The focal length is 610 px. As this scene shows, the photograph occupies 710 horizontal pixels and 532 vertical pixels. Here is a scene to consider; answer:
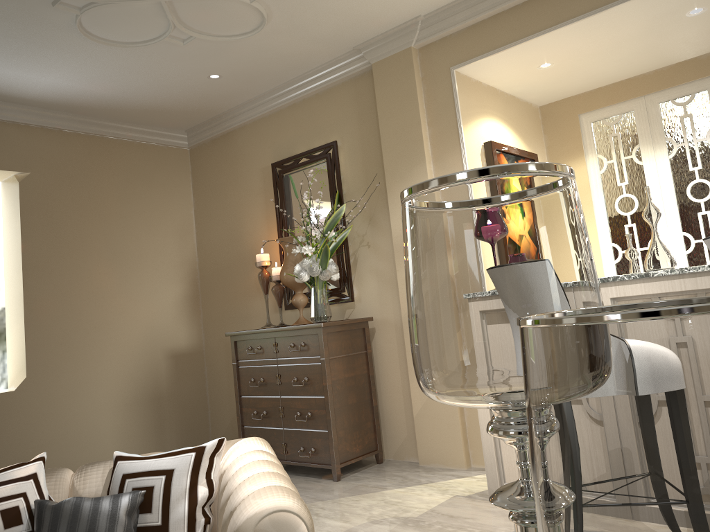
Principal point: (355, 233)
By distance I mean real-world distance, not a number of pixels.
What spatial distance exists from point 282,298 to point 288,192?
732mm

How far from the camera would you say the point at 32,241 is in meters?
3.84

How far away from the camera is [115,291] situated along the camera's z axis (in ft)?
13.7

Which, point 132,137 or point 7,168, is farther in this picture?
point 132,137

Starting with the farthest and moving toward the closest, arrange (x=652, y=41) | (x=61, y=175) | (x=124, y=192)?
(x=124, y=192)
(x=61, y=175)
(x=652, y=41)

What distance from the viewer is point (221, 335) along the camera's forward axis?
178 inches

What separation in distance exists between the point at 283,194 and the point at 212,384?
158cm

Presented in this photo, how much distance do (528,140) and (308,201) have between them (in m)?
1.45

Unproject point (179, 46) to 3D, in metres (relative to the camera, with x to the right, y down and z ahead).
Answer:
(-0.95, -1.02, 3.33)

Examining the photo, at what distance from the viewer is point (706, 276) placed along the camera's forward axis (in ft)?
6.82

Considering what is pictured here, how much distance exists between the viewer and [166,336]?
4.42 metres

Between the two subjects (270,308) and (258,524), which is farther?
(270,308)

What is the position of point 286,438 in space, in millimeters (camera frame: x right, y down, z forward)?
(-382, 1140, 3399)

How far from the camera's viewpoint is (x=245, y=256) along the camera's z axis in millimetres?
4362

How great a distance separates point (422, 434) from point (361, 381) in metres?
0.43

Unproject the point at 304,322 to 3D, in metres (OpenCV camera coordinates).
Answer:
(-0.30, 0.53, 3.64)

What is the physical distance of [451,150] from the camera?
3271 mm

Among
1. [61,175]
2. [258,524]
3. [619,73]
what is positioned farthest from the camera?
[61,175]

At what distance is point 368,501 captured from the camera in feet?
9.03

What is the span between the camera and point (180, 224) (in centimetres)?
467

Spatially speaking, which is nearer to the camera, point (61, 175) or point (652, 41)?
point (652, 41)

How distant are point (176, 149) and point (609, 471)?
4629 millimetres

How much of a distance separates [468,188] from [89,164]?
13.1ft
